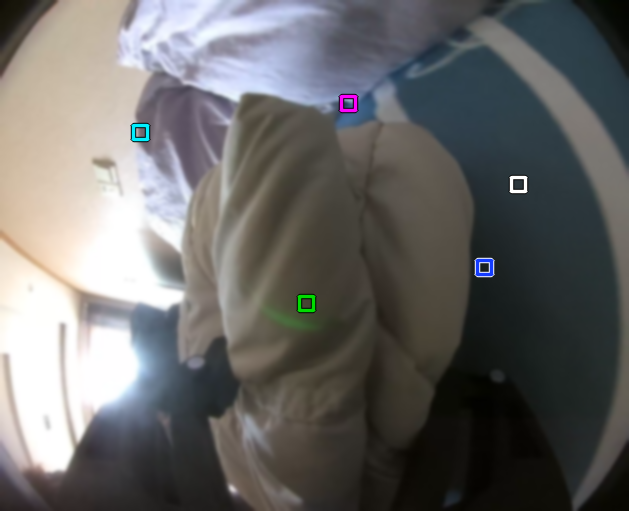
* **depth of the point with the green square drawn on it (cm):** 6
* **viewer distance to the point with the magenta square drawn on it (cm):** 25
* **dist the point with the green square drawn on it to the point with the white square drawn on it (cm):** 13
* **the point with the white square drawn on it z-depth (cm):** 9
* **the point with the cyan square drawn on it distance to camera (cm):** 30
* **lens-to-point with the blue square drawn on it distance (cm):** 11
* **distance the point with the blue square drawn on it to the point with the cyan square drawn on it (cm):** 49
